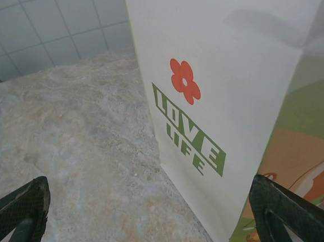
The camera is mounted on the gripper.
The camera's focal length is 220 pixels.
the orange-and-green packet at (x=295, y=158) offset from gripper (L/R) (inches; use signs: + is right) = +2.5
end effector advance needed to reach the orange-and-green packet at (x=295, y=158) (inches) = 0.3
